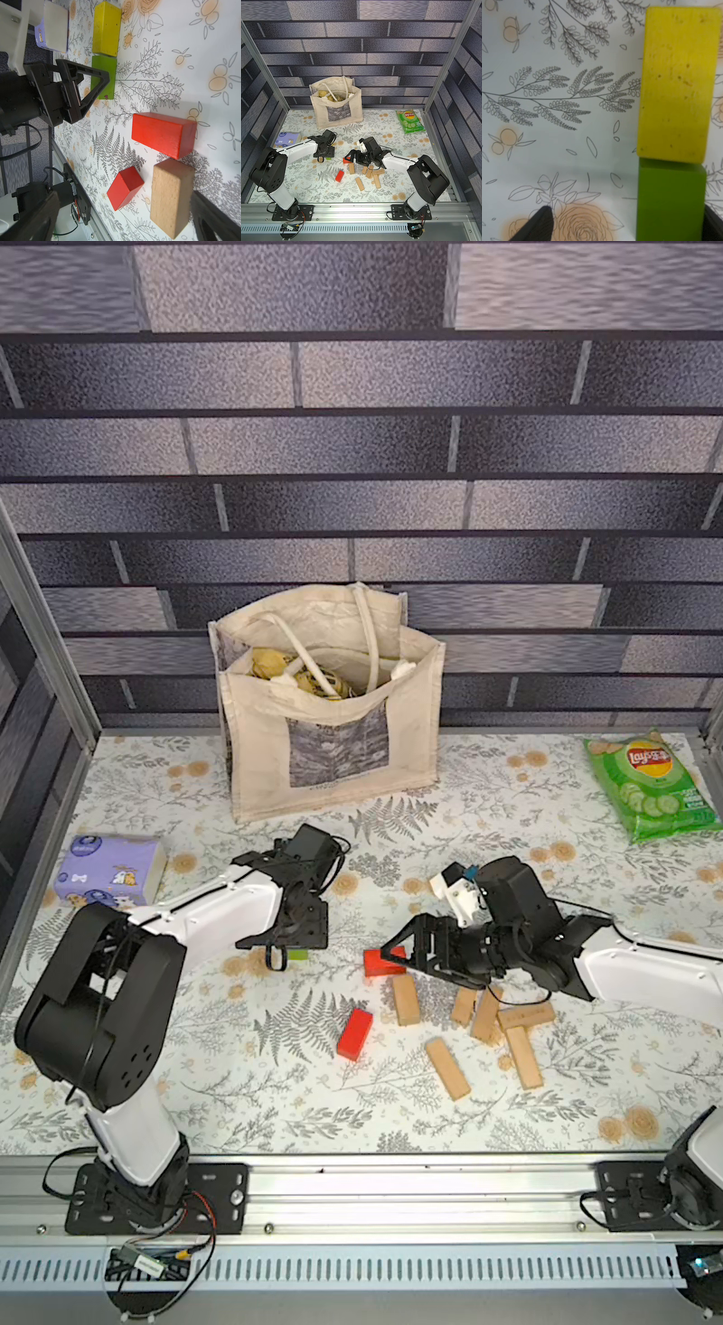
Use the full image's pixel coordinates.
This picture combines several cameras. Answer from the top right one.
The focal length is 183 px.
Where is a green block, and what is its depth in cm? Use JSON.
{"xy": [669, 216], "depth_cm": 8.2}
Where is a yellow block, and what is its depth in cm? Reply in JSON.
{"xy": [678, 83], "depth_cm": 7.5}
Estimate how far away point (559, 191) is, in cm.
12.0
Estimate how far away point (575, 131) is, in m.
0.11
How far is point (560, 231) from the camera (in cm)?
12.4
